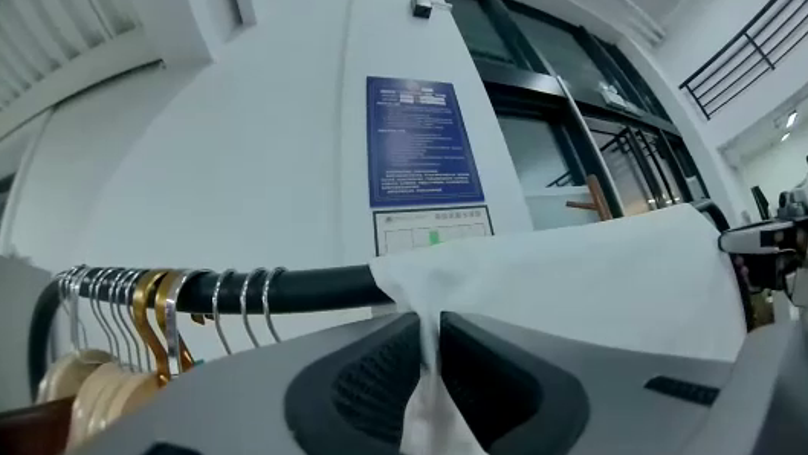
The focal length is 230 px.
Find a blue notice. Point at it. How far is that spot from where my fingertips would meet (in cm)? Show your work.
Where the fingertips would meet: pixel (447, 306), depth: about 11.0 cm
Blue notice: pixel (420, 156), depth: about 61.1 cm
Forward = object depth - fingertip depth = 61.1 - 11.0 = 50.1 cm
Right of the fingertips: about -3.7 cm
Down from the fingertips: about -16.9 cm
Total distance = sqrt(forward^2 + right^2 + down^2) = sqrt(50.1^2 + (-3.7)^2 + (-16.9)^2) = 53.0 cm
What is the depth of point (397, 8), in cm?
92.9
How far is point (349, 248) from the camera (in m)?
0.481
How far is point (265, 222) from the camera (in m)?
0.458
